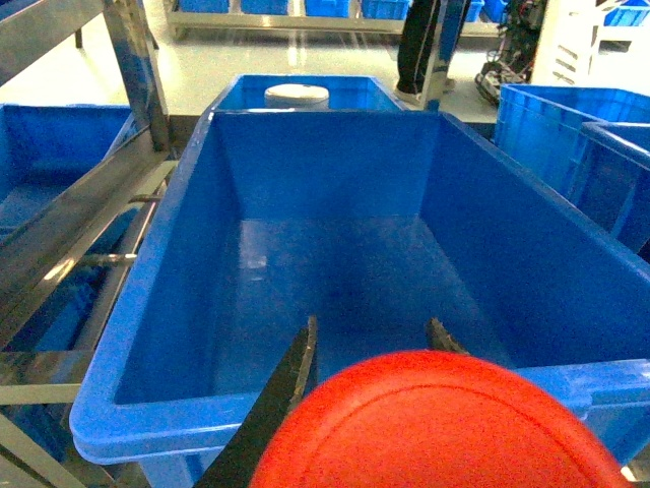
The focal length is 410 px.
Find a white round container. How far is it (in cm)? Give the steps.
Pixel: (303, 97)
Opposite edges: (265, 95), (328, 97)
Size in pixels = sqrt((328 - 265)^2 + (97 - 95)^2) = 63 px
True size ≈ 13.7 cm
Depth = focal length * true size / size in pixels = 410 * 13.7 / 63 = 89.2 cm
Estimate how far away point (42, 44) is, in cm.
59.2
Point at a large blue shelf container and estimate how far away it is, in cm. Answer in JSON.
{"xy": [376, 223], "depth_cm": 66.1}
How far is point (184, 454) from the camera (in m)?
0.176
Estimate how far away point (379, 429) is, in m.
0.060
